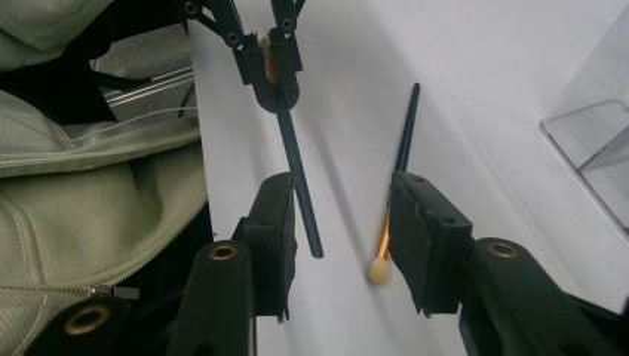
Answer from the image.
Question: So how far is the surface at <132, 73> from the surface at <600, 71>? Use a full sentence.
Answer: The segment joining the surface at <132, 73> and the surface at <600, 71> has a length of 163.5 cm.

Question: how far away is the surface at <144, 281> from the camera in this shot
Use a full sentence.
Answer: The surface at <144, 281> has a depth from the camera of 23.7 cm.

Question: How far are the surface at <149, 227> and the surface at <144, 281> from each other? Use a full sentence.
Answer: Measured point to point, the surface at <149, 227> and the surface at <144, 281> are 4.5 cm apart.

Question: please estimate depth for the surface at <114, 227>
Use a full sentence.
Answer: Relative to the camera, the surface at <114, 227> sits at a depth of 24.4 cm.

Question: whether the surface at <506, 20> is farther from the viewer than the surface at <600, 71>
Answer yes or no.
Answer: yes

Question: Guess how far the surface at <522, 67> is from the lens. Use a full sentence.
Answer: The z-distance from the camera to the surface at <522, 67> is 25.1 cm.

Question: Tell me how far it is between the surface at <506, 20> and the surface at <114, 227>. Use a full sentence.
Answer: Going straight from the surface at <506, 20> to the surface at <114, 227> covers 36.5 cm.

